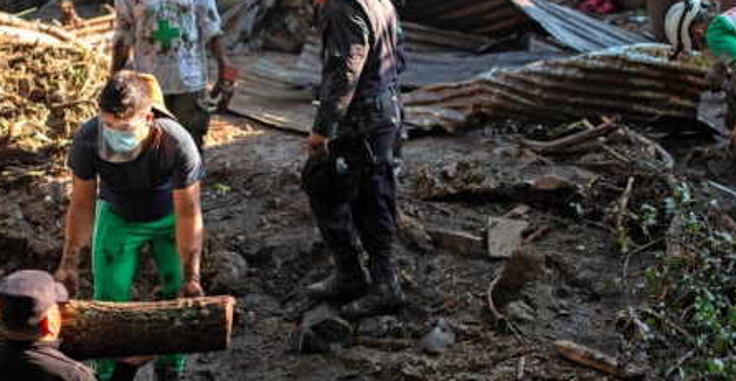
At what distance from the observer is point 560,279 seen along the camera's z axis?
6.25 m

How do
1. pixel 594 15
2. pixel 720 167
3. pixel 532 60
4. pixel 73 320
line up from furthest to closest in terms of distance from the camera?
pixel 594 15, pixel 532 60, pixel 720 167, pixel 73 320

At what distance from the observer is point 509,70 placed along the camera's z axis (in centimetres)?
901

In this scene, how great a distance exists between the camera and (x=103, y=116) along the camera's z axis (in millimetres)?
4899

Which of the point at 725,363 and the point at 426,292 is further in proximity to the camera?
the point at 426,292

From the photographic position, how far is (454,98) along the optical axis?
30.1ft

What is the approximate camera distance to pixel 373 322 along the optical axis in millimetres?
6120

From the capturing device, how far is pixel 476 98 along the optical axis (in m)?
8.90

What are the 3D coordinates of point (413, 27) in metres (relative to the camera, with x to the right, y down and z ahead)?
(0.46, -1.65, 11.34)

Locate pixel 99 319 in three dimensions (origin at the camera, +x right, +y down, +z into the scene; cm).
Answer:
(-114, 55, 469)

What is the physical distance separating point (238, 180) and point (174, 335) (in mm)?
3330

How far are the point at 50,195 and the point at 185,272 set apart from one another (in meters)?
2.81

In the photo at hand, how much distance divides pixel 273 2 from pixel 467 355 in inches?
312

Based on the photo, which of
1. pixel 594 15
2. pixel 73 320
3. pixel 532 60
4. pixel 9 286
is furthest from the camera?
pixel 594 15

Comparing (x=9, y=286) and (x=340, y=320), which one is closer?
(x=9, y=286)

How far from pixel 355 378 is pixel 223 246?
1589mm

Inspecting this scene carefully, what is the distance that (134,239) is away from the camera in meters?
5.25

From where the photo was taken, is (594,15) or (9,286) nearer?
(9,286)

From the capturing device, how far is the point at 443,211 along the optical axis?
7232 mm

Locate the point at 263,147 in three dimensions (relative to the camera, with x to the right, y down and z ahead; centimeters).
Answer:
(-82, -34, 874)

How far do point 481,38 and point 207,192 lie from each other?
4275 millimetres

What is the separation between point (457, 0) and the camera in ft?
36.9

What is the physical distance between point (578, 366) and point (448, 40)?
20.8 feet
